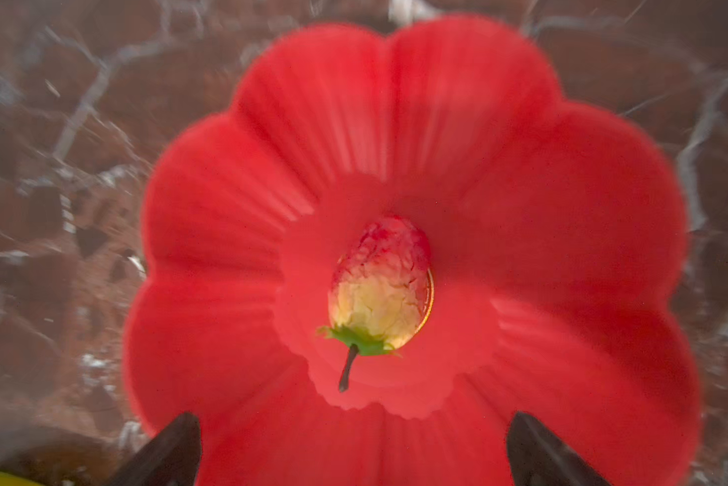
Measured left/right from the fingertips, the red flower-shaped fruit bowl at (427, 125) sits 5 centimetres to the right.
The approach-axis offset between the TCP and the red flower-shaped fruit bowl at (427, 125) is 13 centimetres.
The fingertips will meet the strawberry at (380, 288) after a gripper-frame move of 2 centimetres to the right, 0 centimetres up and 6 centimetres forward.
As shown by the wrist cam, the gripper reaches the red flower-shaped fruit bowl at (427, 125) in aim by moving up.
